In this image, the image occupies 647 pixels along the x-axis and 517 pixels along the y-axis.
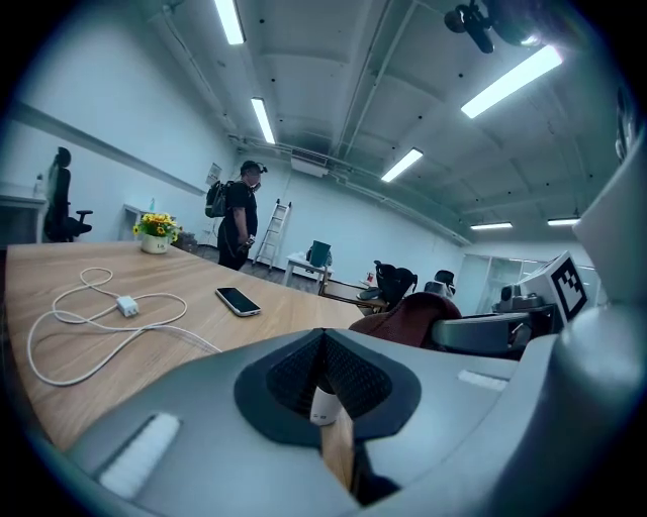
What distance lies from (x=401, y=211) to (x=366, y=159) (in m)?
1.823

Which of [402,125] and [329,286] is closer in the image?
[329,286]

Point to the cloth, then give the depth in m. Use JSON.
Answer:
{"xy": [409, 318], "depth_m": 0.127}

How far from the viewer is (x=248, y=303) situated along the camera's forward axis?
0.419 m

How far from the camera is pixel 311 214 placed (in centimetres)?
399.1

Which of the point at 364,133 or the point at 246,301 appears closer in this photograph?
the point at 246,301

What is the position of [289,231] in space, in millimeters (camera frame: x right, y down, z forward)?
(-869, -616, 3955)

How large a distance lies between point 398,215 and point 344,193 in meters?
1.759

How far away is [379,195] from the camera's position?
3.711m

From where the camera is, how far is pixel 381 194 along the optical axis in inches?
154.08

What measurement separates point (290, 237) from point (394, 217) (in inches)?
119.89

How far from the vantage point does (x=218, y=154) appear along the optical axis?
113.49 inches

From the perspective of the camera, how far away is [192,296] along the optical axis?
34.6 cm

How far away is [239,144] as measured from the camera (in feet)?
10.830

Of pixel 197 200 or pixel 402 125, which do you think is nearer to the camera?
pixel 402 125

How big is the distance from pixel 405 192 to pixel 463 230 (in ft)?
8.912

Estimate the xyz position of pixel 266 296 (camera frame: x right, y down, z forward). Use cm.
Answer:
(-20.9, 15.5, 54.0)

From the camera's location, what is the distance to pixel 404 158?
2.111 m
